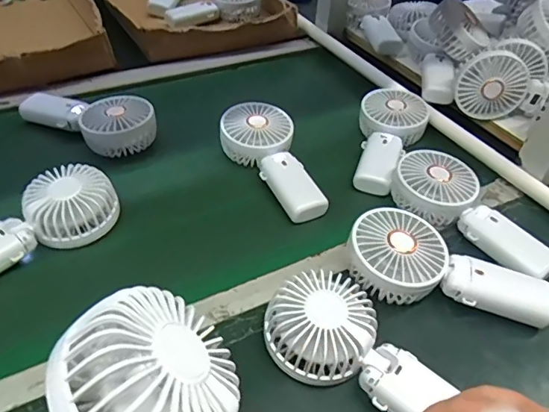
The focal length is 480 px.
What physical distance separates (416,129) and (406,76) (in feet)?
0.543

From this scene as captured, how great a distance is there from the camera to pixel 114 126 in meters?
0.558

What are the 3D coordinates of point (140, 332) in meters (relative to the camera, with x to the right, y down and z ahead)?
(-0.060, 0.057, 0.214)

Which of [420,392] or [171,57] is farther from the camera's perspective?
[171,57]

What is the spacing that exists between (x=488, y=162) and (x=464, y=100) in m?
0.092

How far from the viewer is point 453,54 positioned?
2.174 ft

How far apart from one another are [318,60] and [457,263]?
1.569ft

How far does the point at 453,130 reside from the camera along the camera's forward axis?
2.012ft

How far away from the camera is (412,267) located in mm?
416

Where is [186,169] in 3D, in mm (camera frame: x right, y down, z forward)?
(-107, -44, 585)

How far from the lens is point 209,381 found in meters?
0.226

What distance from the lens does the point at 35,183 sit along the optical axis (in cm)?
47.1

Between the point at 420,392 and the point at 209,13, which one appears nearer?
the point at 420,392

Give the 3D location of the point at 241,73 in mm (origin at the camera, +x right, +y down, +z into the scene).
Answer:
(-52, -205, 741)

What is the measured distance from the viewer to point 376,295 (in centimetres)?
42.6

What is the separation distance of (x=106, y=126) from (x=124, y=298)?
378mm

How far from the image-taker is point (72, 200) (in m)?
0.458

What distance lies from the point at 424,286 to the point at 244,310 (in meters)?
0.156

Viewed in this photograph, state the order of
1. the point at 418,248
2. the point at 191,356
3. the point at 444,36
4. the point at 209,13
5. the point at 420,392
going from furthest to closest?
the point at 209,13 → the point at 444,36 → the point at 418,248 → the point at 420,392 → the point at 191,356

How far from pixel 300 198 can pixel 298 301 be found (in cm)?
16.6

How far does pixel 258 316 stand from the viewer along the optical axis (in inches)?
16.19

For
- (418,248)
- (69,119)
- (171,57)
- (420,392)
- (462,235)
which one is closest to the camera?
(420,392)
